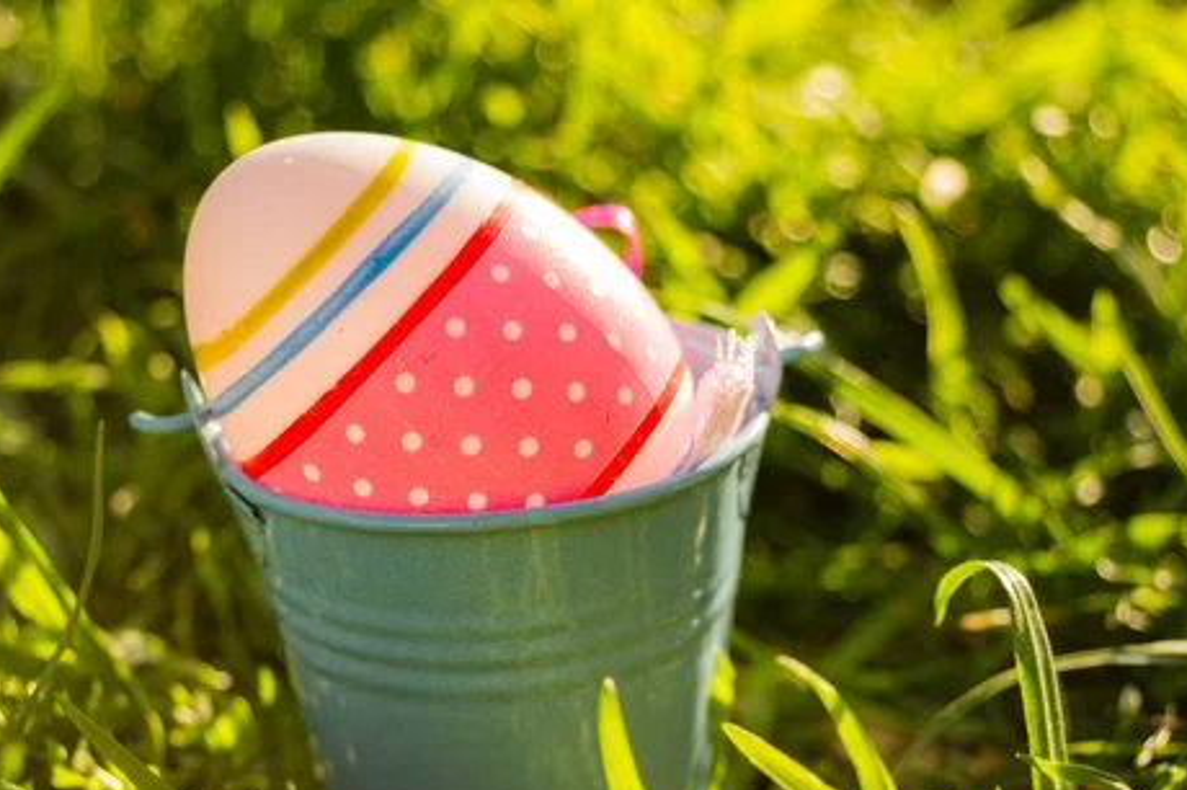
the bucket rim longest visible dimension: 7.1 cm.
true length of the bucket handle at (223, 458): 10.0 cm.
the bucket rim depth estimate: 33.2 cm.
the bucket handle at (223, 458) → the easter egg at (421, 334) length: 3.9 cm.
